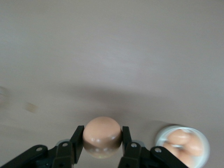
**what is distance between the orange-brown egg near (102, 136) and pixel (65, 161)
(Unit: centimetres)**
4.3 centimetres

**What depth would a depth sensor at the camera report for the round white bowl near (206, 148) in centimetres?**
34.2 centimetres

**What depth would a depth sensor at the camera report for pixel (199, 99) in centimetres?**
37.3 centimetres

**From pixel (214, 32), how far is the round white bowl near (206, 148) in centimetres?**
30.6 centimetres

